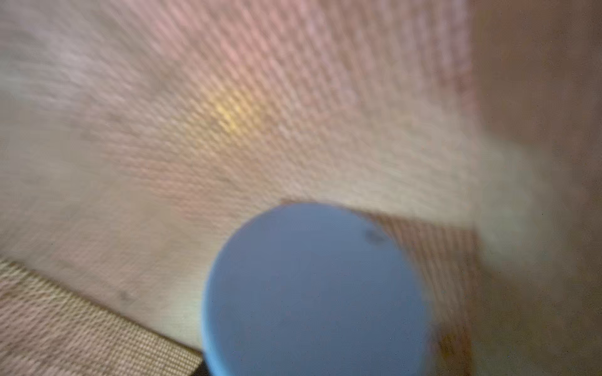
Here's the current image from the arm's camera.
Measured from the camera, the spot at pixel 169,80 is 48 mm away.
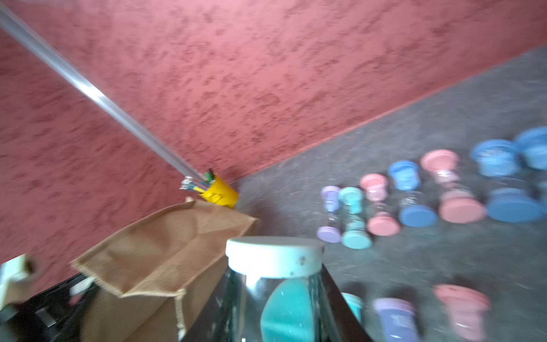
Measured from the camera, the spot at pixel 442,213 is 271 mm away.
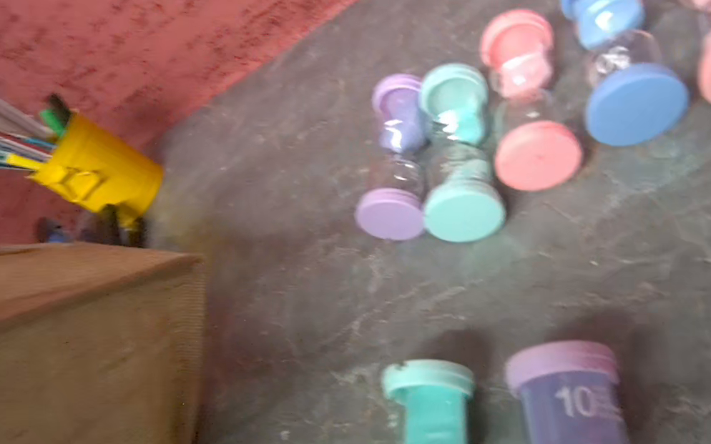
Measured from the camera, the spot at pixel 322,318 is 331 mm away.
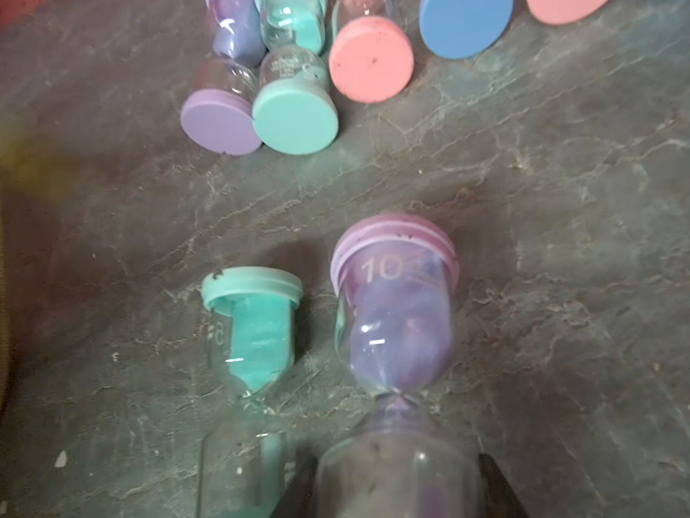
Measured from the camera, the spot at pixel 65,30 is 436 mm away.
